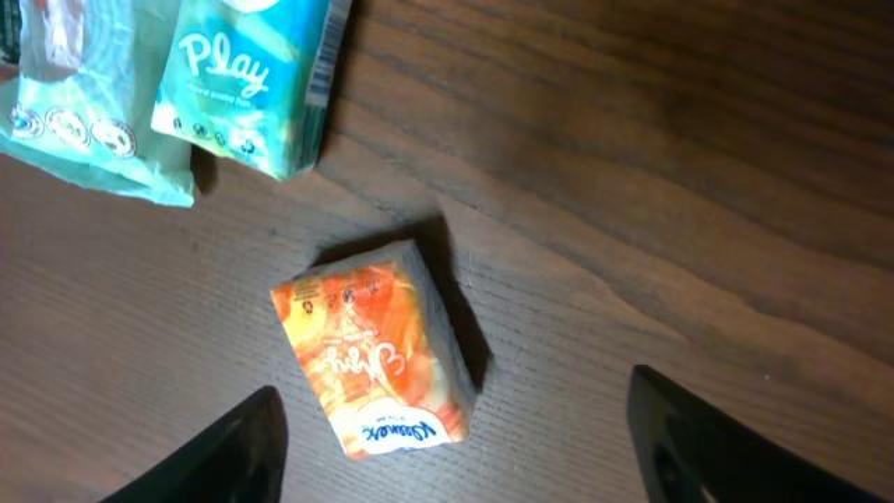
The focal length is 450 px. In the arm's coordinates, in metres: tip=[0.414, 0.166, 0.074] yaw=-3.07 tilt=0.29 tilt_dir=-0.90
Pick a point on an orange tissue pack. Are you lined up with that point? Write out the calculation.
Orange tissue pack: pixel (375, 366)
Where the gripper would land: (479, 300)
Offset right in the picture: about -0.031 m
Offset up in the picture: about -0.016 m
Picture right, in the arm's axes = (cos(yaw), sin(yaw)) = (cos(-3.07), sin(-3.07)) = (-0.997, -0.072)
Picture up, in the arm's axes = (-sin(yaw), cos(yaw)) = (0.072, -0.997)
Move = offset right * picture right + offset up * picture up = -0.031 * (-0.997, -0.072) + (-0.016) * (0.072, -0.997) = (0.030, 0.018) m
New position = tip + move = (0.414, 0.166) + (0.030, 0.018) = (0.444, 0.184) m
Length of the move = sqrt(0.030^2 + 0.018^2) = 0.035 m
Lined up (within 0.02 m)? 0.035 >= 0.02, so no
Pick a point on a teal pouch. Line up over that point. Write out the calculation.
Teal pouch: pixel (84, 112)
Where the gripper would land: (479, 300)
Offset right in the picture: about -0.129 m
Offset up in the picture: about 0.067 m
Picture right, in the arm's axes = (cos(yaw), sin(yaw)) = (cos(-3.07), sin(-3.07)) = (-0.997, -0.072)
Picture up, in the arm's axes = (-sin(yaw), cos(yaw)) = (0.072, -0.997)
Move = offset right * picture right + offset up * picture up = -0.129 * (-0.997, -0.072) + 0.067 * (0.072, -0.997) = (0.133, -0.058) m
New position = tip + move = (0.414, 0.166) + (0.133, -0.058) = (0.547, 0.108) m
Length of the move = sqrt(0.133^2 + (-0.058)^2) = 0.145 m
Lined up before moving (within 0.02 m)? 0.145 >= 0.02, so no
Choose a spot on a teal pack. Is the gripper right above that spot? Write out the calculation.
Teal pack: pixel (259, 77)
Where the gripper would land: (479, 300)
Offset right in the picture: about -0.067 m
Offset up in the picture: about 0.078 m
Picture right, in the arm's axes = (cos(yaw), sin(yaw)) = (cos(-3.07), sin(-3.07)) = (-0.997, -0.072)
Picture up, in the arm's axes = (-sin(yaw), cos(yaw)) = (0.072, -0.997)
Move = offset right * picture right + offset up * picture up = -0.067 * (-0.997, -0.072) + 0.078 * (0.072, -0.997) = (0.072, -0.073) m
New position = tip + move = (0.414, 0.166) + (0.072, -0.073) = (0.486, 0.093) m
Length of the move = sqrt(0.072^2 + (-0.073)^2) = 0.103 m
Lined up (within 0.02 m)? 0.103 >= 0.02, so no
